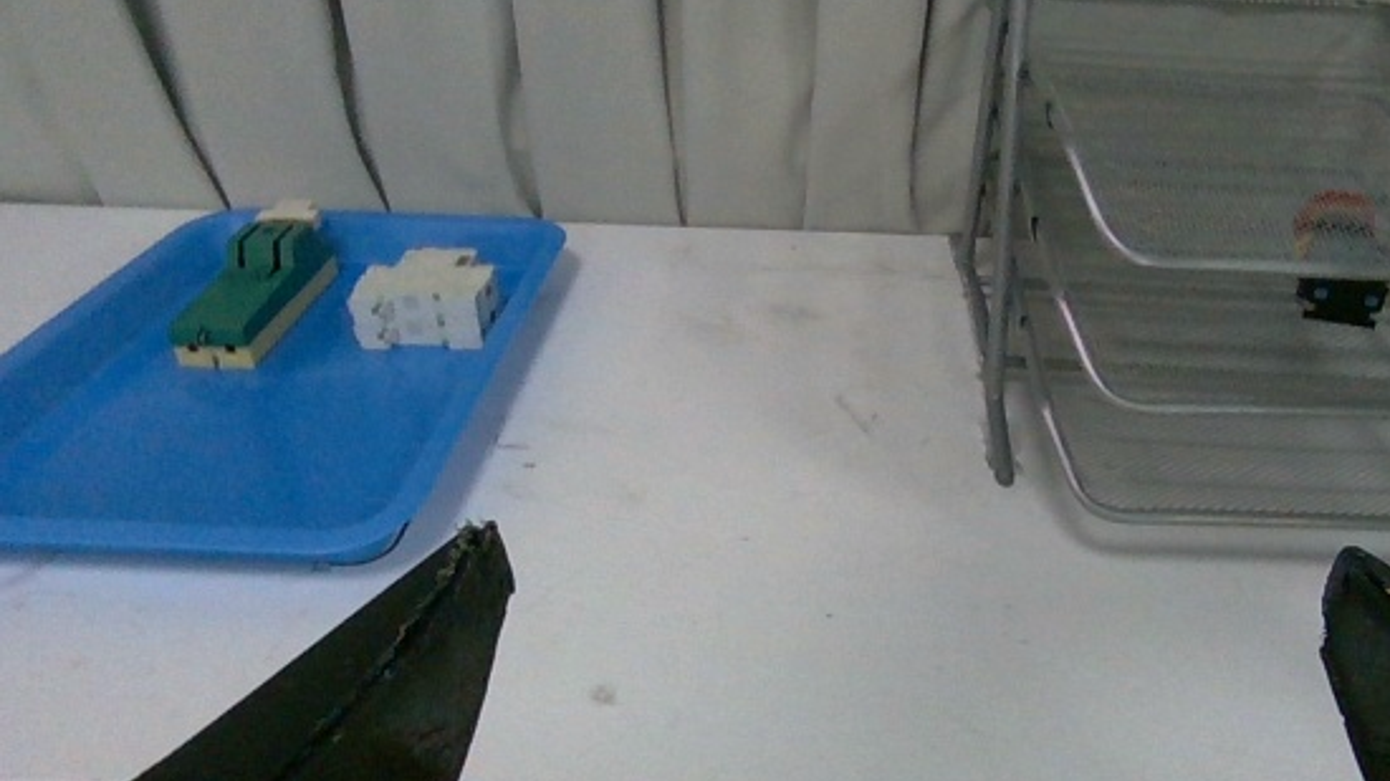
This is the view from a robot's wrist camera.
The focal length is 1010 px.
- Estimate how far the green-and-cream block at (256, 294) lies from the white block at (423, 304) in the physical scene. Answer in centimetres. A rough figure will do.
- 11 cm
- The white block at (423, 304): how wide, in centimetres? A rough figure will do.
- 9 cm
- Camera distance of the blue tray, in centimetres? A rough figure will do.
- 53 cm
